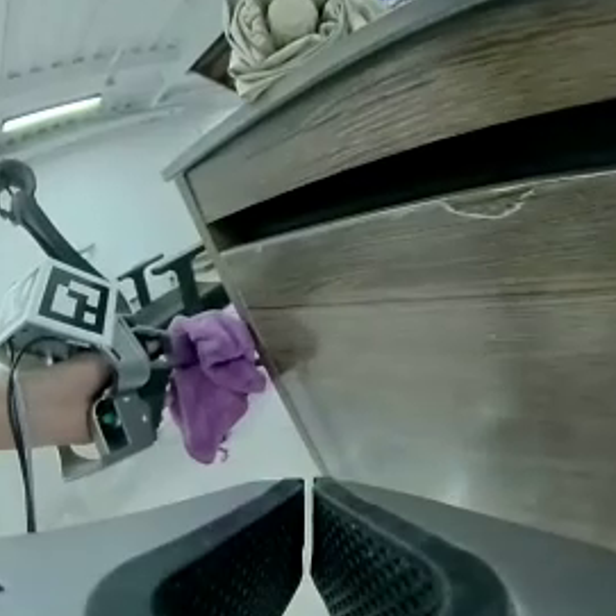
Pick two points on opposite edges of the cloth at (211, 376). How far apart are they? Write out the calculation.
Actual size ≈ 13.0 cm
Edges: (186, 316), (233, 426)
Apparent size = √((233 - 186)² + (426 - 316)²) = 120 px
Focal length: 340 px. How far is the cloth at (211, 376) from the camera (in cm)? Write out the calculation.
Depth = focal length · actual size / apparent size = 340 · 13.0 / 120 = 36.8 cm
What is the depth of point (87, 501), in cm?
110.6
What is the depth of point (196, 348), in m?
0.35
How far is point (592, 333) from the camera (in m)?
0.15
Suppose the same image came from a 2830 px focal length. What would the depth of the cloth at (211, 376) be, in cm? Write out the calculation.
Depth = focal length · actual size / apparent size = 2830 · 13.0 / 120 = 306.6 cm
